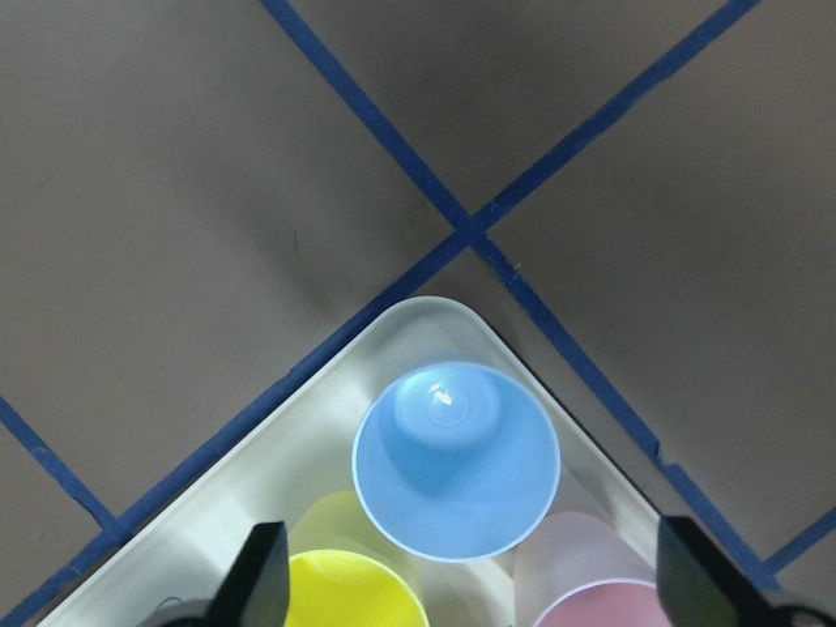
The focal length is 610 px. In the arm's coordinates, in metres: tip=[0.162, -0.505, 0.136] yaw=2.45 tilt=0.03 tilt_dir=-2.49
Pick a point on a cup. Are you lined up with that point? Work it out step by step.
Cup: at (457, 453)
Spot straight below the gripper: (447, 410)
Gap right in the picture ≈ 0.004 m
Gap up in the picture ≈ -0.021 m
Picture right, in the arm's axes = (cos(yaw), sin(yaw)) = (cos(2.45), sin(2.45)) = (-0.770, 0.638)
Picture up, in the arm's axes = (-sin(yaw), cos(yaw)) = (-0.638, -0.770)
Move = gap right * picture right + gap up * picture up = 0.004 * (-0.770, 0.638) + (-0.021) * (-0.638, -0.770) = (0.010, 0.019) m
Target = tip + move = (0.162, -0.505) + (0.010, 0.019) = (0.172, -0.486) m
Length of the move = sqrt(0.010^2 + 0.019^2) = 0.021 m
Lined up (within 0.02 m)? 0.021 >= 0.02, so no
